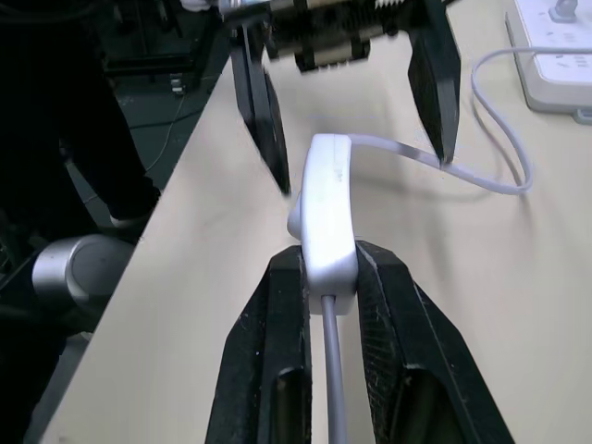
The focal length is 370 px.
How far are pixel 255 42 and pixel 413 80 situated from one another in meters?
0.069

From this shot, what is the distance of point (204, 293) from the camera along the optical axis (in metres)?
0.204

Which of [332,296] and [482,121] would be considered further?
[482,121]

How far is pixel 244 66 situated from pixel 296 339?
11.6 cm

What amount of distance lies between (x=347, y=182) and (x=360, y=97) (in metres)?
0.224

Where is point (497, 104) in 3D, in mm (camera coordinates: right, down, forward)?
(167, -95, 293)

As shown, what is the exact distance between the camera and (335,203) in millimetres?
100

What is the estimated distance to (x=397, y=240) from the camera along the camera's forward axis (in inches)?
8.62

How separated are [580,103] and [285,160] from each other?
10.41 inches

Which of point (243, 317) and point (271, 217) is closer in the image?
point (243, 317)

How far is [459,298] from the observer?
194mm

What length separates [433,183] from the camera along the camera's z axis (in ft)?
0.804

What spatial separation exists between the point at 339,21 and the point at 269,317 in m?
0.138

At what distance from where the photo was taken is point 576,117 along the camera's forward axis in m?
0.276

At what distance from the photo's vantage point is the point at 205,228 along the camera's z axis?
0.233 meters

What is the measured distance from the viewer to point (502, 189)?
232 mm

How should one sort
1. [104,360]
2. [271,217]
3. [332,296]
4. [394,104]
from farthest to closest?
[394,104] > [271,217] > [104,360] > [332,296]

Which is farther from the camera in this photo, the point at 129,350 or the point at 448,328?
the point at 129,350

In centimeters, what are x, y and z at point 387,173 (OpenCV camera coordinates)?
(6.6, -3.4, 25.3)

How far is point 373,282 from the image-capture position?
7.5 cm

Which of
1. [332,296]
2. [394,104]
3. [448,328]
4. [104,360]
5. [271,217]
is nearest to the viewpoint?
[448,328]

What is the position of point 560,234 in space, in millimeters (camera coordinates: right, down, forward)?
(161, 8, 216)
